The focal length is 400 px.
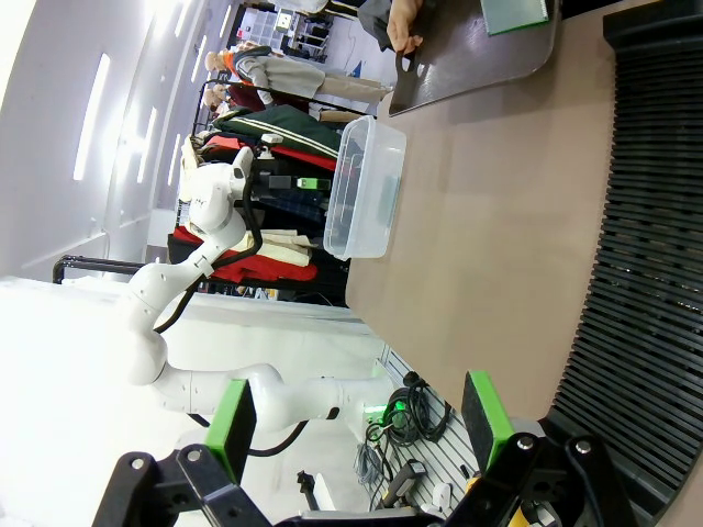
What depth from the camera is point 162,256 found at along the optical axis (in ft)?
18.19

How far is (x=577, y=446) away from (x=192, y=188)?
93.3 cm

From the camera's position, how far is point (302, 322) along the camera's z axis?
204.8cm

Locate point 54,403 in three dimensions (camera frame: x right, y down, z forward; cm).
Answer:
(-161.3, 70.9, 163.9)

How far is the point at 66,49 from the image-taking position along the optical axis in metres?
1.82

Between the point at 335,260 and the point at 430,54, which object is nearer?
the point at 430,54

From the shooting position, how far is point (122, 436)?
1.79 metres

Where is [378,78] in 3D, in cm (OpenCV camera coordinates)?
(22.1, -162.3, 304.8)

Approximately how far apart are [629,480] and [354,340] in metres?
1.91

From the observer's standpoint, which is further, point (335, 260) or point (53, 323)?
point (335, 260)

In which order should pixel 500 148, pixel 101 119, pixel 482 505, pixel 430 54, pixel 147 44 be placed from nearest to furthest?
pixel 482 505 → pixel 500 148 → pixel 430 54 → pixel 101 119 → pixel 147 44

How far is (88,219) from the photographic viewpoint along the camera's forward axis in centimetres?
299.6

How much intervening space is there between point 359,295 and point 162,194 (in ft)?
18.37

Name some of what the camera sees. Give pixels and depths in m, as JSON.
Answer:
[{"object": "box", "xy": [363, 202], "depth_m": 0.820}, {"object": "tray", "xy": [483, 56], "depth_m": 0.494}, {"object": "long black rack", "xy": [648, 220], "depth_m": 0.298}]

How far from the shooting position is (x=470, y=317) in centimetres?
57.3

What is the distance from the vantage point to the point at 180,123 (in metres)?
5.35

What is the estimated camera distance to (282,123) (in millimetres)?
1777

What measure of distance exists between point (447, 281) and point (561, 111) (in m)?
0.33
